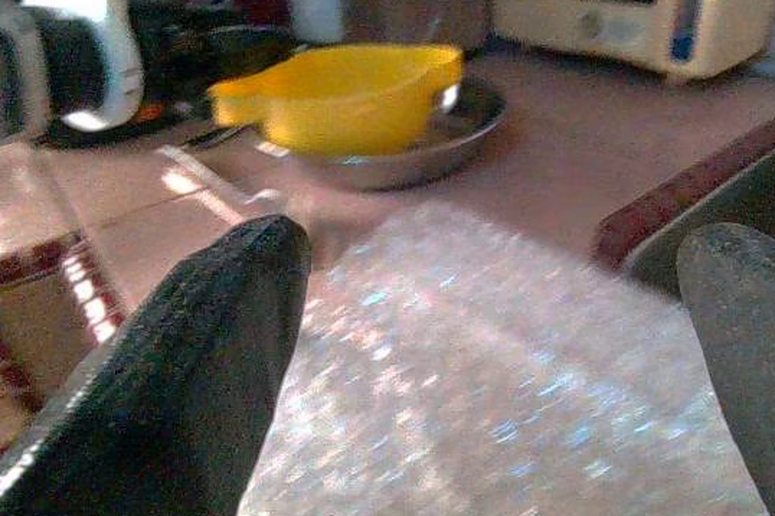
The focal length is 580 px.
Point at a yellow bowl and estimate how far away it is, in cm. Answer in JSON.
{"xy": [347, 107], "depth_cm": 31.0}
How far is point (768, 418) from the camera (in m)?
0.074
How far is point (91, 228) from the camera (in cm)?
32.3
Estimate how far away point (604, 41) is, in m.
0.466
